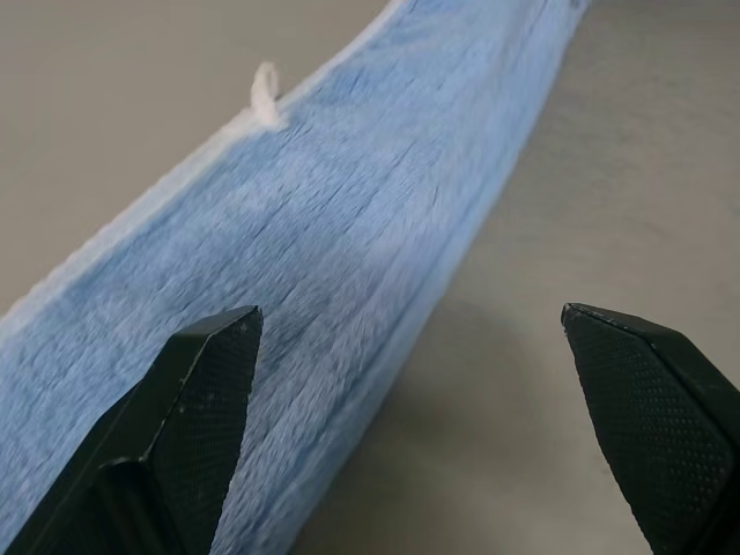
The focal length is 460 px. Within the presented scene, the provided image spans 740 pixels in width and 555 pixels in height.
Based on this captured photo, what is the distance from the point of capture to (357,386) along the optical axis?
0.390 ft

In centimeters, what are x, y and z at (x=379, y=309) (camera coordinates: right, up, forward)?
(0.3, -0.8, 13.0)

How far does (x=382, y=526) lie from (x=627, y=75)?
0.246m

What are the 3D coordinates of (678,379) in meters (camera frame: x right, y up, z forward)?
(0.045, -0.015, 0.066)

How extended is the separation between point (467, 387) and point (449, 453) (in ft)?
0.068

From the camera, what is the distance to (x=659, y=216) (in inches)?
7.04

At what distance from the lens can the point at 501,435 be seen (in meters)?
0.124

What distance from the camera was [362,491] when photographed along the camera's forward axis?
0.118 meters

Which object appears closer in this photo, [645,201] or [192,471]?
[192,471]

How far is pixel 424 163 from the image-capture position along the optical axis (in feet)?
0.526

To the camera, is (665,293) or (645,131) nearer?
(665,293)

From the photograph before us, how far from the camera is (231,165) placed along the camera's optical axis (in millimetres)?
163

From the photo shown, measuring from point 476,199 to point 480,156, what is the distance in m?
0.018

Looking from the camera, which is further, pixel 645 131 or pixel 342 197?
pixel 645 131

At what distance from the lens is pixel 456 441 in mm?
126

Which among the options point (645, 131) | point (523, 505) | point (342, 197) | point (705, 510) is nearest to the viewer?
point (705, 510)

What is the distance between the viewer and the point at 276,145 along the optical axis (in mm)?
168

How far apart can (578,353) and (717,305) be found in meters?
0.094

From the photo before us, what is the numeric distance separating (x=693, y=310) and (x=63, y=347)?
19.5 centimetres

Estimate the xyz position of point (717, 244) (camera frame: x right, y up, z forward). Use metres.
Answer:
(0.132, 0.013, 0.171)

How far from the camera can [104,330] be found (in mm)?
122

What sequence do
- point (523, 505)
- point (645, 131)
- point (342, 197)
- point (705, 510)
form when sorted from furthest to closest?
point (645, 131) → point (342, 197) → point (523, 505) → point (705, 510)

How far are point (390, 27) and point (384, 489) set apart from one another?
0.207 metres
